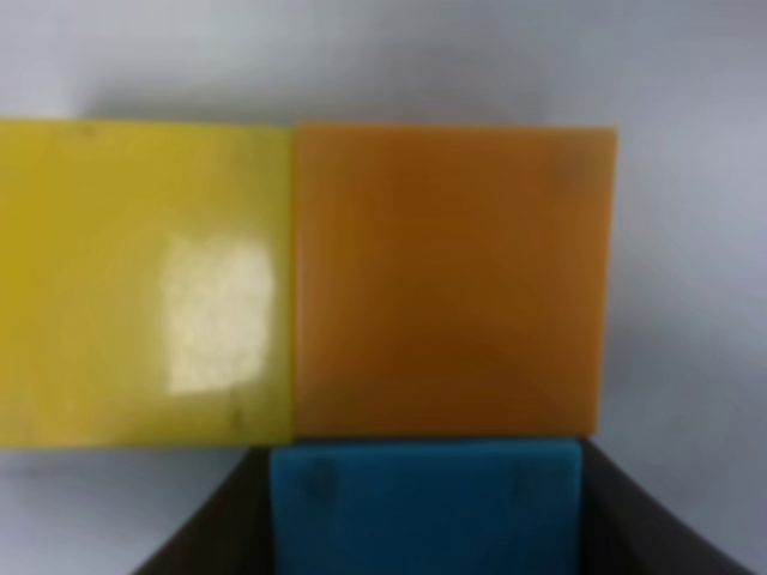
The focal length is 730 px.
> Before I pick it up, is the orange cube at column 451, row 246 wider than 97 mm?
No
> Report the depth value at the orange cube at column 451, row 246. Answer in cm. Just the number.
9.2
